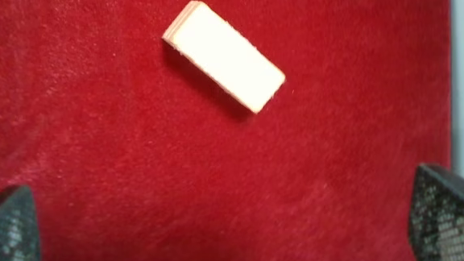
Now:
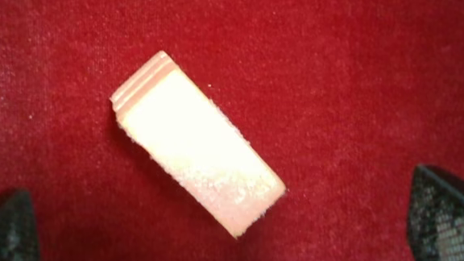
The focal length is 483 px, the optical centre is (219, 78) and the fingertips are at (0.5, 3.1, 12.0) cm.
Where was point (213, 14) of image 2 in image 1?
out of view
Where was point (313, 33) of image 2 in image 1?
out of view
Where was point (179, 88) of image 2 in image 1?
[206, 16]
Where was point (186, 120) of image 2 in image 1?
[212, 35]
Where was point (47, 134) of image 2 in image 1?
[125, 65]
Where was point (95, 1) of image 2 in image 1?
out of view
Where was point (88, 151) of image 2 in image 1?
[152, 75]
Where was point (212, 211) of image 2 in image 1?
[237, 95]
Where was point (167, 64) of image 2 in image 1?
[196, 3]
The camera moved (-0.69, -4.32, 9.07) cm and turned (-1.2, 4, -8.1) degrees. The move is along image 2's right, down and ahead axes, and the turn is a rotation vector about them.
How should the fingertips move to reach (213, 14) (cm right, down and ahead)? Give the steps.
Same point in image 1: out of view, so can't triangulate
Estimated depth ≈ 19.0 cm
Right of the camera = (x - centre x) × depth / focal length = (213 - 219) × 19.0 / 483 = -0.2 cm
Down from the camera = (y - centre y) × depth / focal length = (14 - 78) × 19.0 / 483 = -2.5 cm
From the fingertips = (right, down, depth) - fingertips = (-0.2, -2.5, 19.0) - (0.5, 3.1, 12.0) = (-0.7, -5.6, 7.0) cm
Between the fingers? no
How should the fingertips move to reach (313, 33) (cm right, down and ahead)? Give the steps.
Same point in image 1: out of view, so can't triangulate
Estimated depth ≈ 20.2 cm
Right of the camera = (x - centre x) × depth / focal length = (313 - 219) × 20.2 / 483 = 3.9 cm
Down from the camera = (y - centre y) × depth / focal length = (33 - 78) × 20.2 / 483 = -1.9 cm
From the fingertips = (right, down, depth) - fingertips = (3.9, -1.9, 20.2) - (0.5, 3.1, 12.0) = (3.4, -5.0, 8.2) cm
Between the fingers? no
